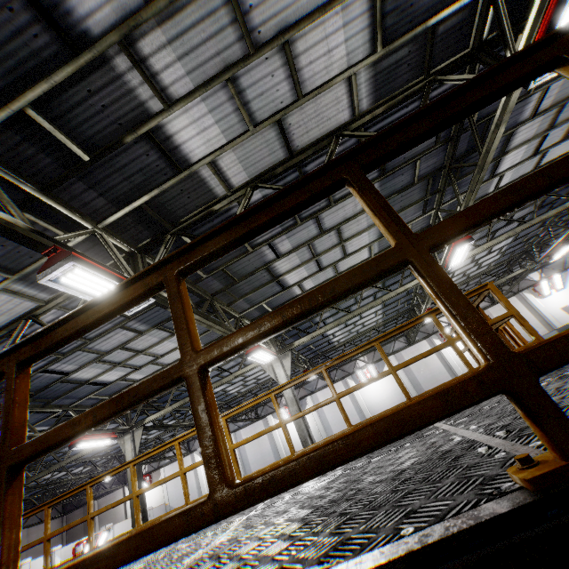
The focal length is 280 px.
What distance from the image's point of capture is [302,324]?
13.6 metres

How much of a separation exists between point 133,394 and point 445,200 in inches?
413

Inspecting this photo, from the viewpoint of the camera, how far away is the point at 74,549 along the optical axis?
59.6 ft

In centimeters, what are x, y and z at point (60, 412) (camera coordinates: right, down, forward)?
(-887, 508, 1124)

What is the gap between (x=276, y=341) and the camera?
13.5m

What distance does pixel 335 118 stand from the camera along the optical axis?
5324mm

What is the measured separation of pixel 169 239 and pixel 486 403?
224 inches

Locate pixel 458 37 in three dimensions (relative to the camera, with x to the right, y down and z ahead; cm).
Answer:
(303, -430, 496)

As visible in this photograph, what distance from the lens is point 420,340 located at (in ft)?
80.2

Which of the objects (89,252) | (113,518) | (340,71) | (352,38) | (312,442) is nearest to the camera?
(352,38)

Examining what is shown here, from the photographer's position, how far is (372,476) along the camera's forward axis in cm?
183

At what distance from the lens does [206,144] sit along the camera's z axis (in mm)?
4797

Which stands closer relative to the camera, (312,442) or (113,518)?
(312,442)

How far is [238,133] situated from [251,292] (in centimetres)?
519

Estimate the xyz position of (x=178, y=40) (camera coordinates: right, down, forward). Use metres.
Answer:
(-1.34, -3.08, 3.59)

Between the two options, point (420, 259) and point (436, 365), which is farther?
point (436, 365)

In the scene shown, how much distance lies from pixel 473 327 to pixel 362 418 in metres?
25.9

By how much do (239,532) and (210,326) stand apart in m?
5.86

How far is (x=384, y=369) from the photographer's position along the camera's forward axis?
2448 cm

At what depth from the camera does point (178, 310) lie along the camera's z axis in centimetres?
130

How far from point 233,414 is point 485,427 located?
164 inches

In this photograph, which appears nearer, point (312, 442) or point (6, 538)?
point (6, 538)

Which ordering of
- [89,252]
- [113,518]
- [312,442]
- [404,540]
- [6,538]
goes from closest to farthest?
[404,540], [6,538], [89,252], [312,442], [113,518]
